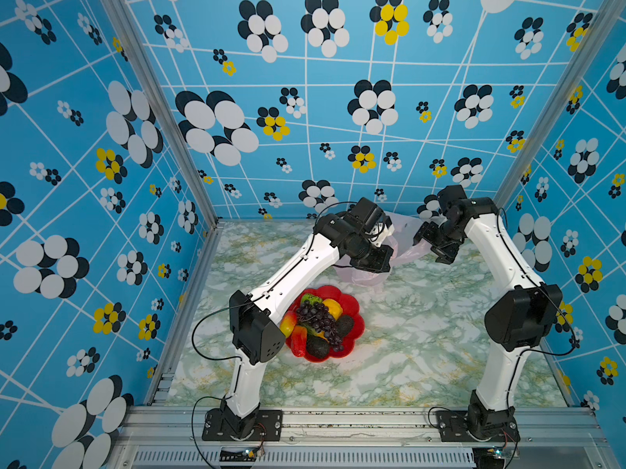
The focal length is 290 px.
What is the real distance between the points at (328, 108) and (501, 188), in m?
0.733
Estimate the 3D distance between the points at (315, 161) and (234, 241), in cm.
45.6
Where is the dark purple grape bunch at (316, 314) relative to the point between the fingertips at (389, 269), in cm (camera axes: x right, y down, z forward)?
-20.0, 13.8, 7.2
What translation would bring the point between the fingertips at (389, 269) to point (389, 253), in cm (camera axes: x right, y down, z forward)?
-1.6, -4.5, -8.9
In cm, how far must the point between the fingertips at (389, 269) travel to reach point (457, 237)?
19.1
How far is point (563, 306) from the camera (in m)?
0.865
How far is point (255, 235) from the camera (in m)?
1.184
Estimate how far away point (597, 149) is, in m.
0.762
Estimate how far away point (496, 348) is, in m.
0.574
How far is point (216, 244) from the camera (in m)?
1.158
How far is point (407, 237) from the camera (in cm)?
81.0
